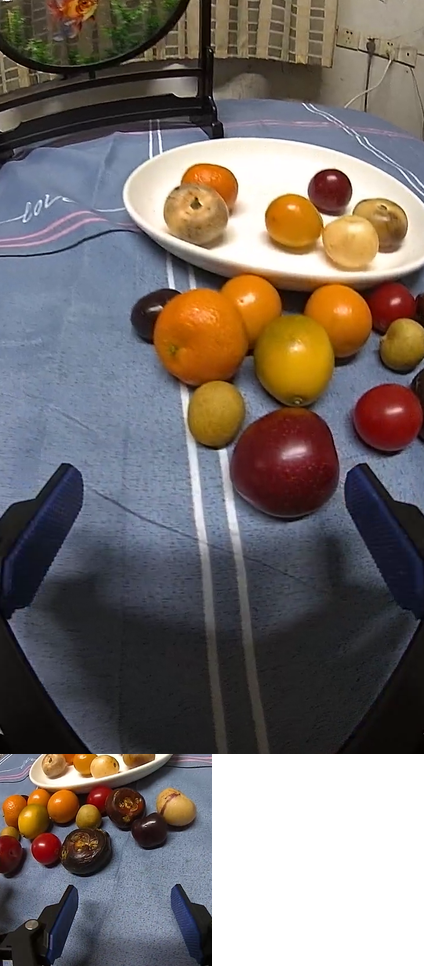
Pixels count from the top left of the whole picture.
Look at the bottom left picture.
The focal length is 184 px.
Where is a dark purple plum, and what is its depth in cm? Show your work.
Pixel: (148, 829)
Opposite edges: (134, 839), (166, 825)
Apparent size = √((166 − 134)² + (839 − 825)²) = 35 px
True size ≈ 3.0 cm
Distance from the camera = focal length × true size ÷ apparent size = 184 × 3.0 ÷ 35 = 15.8 cm
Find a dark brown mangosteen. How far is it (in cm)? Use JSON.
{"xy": [86, 850], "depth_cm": 14.6}
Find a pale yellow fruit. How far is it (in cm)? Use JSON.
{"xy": [175, 807], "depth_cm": 15.3}
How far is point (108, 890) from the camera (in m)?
0.143
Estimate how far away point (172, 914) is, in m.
0.121
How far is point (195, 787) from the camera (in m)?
0.203
